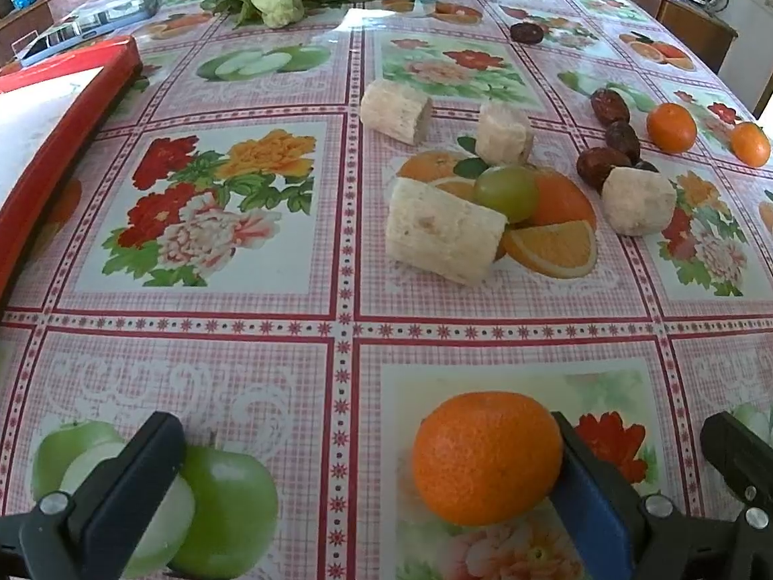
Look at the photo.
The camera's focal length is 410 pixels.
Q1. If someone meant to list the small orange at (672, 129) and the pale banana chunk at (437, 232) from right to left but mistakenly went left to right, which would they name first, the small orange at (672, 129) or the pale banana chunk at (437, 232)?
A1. the pale banana chunk

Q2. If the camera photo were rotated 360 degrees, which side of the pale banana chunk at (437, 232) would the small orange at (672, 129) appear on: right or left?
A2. right

